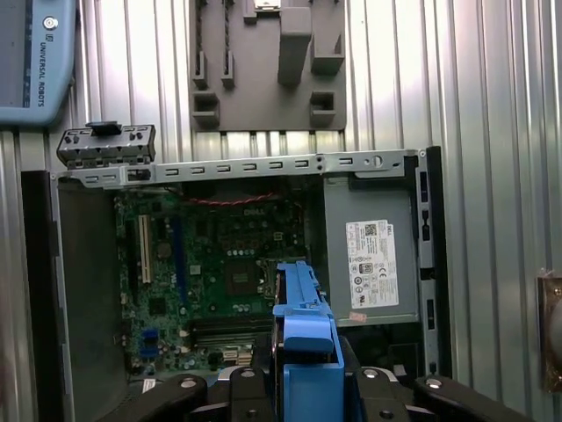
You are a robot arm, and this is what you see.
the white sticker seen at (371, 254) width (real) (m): 0.04
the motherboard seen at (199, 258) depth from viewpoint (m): 0.45
